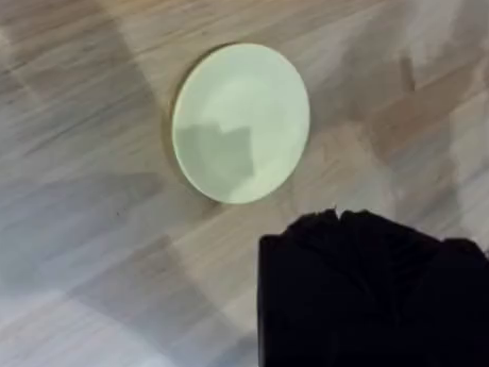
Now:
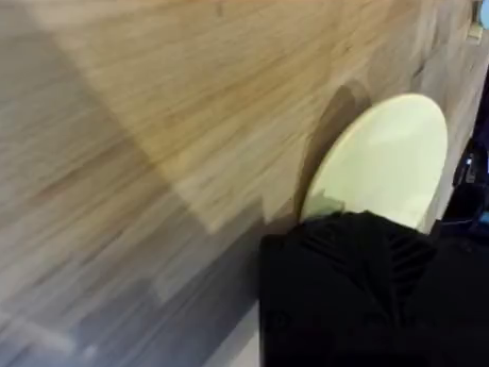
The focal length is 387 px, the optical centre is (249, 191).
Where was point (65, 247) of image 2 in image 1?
out of view
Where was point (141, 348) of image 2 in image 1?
[54, 136]
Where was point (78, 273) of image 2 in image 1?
[2, 78]
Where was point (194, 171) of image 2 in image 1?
[76, 41]
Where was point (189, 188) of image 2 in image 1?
[74, 50]
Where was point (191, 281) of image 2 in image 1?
[89, 109]
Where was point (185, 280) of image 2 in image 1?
[83, 107]
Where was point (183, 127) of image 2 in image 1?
[61, 13]
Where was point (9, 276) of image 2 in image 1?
out of view
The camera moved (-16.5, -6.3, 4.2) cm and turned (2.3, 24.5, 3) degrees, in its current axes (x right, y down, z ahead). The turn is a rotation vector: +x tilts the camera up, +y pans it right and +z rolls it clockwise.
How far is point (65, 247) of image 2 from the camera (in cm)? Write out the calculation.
In image 1: out of view, so can't triangulate
Depth ≈ 8.6 cm
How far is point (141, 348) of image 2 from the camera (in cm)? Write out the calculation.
In image 1: (54, 136)
Lens distortion: small
Corrected for the turn = (54, 136) rotated by (-2.3, -24.5, -3) degrees = (-235, 152)
Disparity in x = -235 − 141 = -376 px
Pixels from centre = -235 − 249 = -484 px
Depth = (focal length × move right − pixels from centre × move ahead) ÷ disparity = (387 × (-16.5) − (-484) × 4.2) ÷ (-376) = (-6385.5 − (-2032.8)) ÷ (-376) = -4352.7 ÷ (-376) = 11.6 cm
